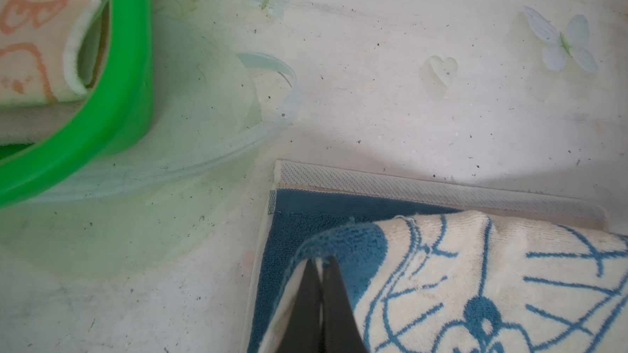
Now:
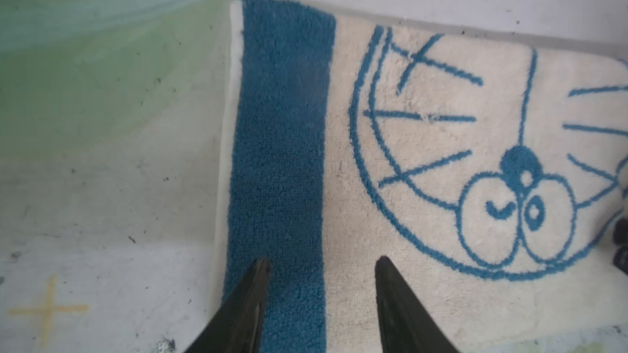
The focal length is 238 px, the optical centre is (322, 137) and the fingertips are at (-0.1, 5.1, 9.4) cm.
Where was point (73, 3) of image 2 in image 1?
[152, 161]
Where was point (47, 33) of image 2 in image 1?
[131, 183]
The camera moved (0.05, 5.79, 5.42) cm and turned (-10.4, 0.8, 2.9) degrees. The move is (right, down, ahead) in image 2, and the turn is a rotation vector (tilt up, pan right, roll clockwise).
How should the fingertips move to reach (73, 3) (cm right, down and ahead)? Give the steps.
Same point in image 1: (152, 161)
Lens distortion: small
Corrected for the turn = (152, 161) rotated by (10.4, -0.8, -2.9) degrees = (148, 126)
Disparity in y = 126 − 3 = 123 px
Pixels from centre = 126 − 137 = -11 px
Depth = (focal length × move down − pixels from centre × move ahead) ÷ disparity = (238 × 5.79 − (-11) × 5.42) ÷ 123 = (1378.02 − (-59.62)) ÷ 123 = 1437.64 ÷ 123 = 11.7 cm
Right of the camera ≈ -12.3 cm
Down from the camera ≈ -6.2 cm
From the fingertips = (right, down, depth) − fingertips = (-12.3, -6.2, 11.7) − (-0.1, 5.1, 9.4) = (-12.2, -11.3, 2.3) cm
Between the fingers? no
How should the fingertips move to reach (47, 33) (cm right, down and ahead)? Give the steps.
Same point in image 1: (131, 183)
Lens distortion: small
Corrected for the turn = (131, 183) rotated by (10.4, -0.8, -2.9) degrees = (131, 149)
Disparity in y = 149 − 33 = 116 px
Pixels from centre = 149 − 137 = 12 px
Depth = (focal length × move down − pixels from centre × move ahead) ÷ disparity = (238 × 5.79 − 12 × 5.42) ÷ 116 = (1378.02 − 65.04) ÷ 116 = 1312.98 ÷ 116 = 11.3 cm
Right of the camera ≈ -13.1 cm
Down from the camera ≈ -4.7 cm
From the fingertips = (right, down, depth) − fingertips = (-13.1, -4.7, 11.3) − (-0.1, 5.1, 9.4) = (-13.0, -9.8, 1.9) cm
Between the fingers? no
